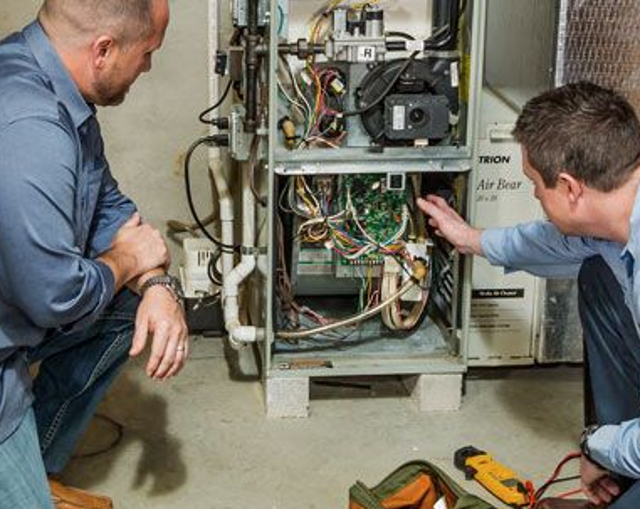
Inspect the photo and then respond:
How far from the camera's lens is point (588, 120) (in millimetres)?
2374

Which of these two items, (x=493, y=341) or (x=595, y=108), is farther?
(x=493, y=341)

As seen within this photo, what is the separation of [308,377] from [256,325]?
0.89 ft

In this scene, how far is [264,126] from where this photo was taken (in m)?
3.25

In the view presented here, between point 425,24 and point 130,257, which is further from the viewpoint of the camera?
point 425,24

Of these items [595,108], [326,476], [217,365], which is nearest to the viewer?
[595,108]

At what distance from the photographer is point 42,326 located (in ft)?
8.36

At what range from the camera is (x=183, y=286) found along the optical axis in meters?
3.76

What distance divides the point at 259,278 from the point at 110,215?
2.04 feet

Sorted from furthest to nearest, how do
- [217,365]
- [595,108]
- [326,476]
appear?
[217,365] > [326,476] > [595,108]

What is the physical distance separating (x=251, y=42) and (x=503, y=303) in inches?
38.3

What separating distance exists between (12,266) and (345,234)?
44.9 inches

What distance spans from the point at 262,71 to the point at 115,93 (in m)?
0.70

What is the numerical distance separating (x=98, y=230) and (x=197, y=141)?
3.02ft

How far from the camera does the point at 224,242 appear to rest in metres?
3.63

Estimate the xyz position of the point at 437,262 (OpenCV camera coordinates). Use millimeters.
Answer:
(306, 22, 3585)

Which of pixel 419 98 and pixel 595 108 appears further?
pixel 419 98

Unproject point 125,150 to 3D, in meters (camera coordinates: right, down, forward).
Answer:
(-0.54, -0.29, 3.86)

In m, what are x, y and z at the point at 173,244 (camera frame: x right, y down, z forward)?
(-0.42, -0.03, 3.97)

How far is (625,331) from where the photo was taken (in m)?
2.65

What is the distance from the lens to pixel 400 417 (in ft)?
11.1

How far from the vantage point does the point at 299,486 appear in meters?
3.05

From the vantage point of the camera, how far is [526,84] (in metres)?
3.59
